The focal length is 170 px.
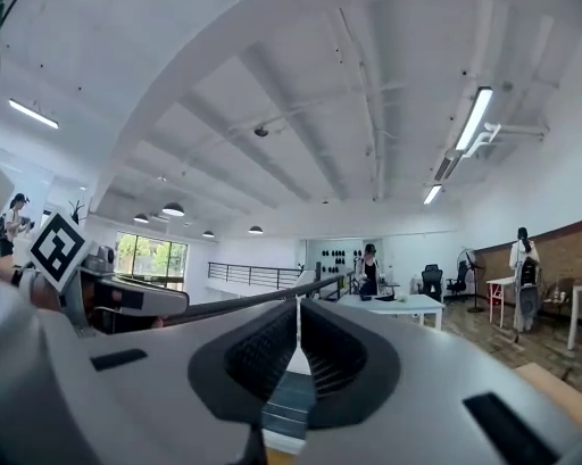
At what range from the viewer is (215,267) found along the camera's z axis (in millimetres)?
8047

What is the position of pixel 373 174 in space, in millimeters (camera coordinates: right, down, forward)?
(2169, -1508, 4061)

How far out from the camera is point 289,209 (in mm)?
7289

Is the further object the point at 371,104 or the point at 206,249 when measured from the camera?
the point at 206,249

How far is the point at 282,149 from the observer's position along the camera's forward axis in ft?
12.71

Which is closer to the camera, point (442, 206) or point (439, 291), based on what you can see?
point (439, 291)

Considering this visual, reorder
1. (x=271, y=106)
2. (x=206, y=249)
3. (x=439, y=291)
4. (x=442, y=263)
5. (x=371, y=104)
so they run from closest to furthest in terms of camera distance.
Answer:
1. (x=371, y=104)
2. (x=271, y=106)
3. (x=439, y=291)
4. (x=442, y=263)
5. (x=206, y=249)

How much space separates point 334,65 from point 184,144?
152.78 inches

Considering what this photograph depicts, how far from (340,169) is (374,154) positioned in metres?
1.36

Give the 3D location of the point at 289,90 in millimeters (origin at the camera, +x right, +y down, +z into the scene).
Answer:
(-51, -2211, 2173)

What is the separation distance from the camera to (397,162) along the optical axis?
352.6 centimetres

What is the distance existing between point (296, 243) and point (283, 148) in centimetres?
412.6

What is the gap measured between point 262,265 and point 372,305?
5.93 metres

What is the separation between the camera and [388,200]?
5.57m

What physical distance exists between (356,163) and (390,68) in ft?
8.42

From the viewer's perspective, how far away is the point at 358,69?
1477mm

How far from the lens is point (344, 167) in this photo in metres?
4.28

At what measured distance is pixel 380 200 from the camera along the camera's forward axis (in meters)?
5.72

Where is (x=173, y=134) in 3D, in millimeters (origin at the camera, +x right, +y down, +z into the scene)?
(-2822, -2243, 3254)

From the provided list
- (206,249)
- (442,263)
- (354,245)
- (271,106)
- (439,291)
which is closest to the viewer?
(271,106)

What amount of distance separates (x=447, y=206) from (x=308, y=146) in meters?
5.10

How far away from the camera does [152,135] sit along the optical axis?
10.430 feet

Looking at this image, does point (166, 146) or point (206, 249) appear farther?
point (206, 249)
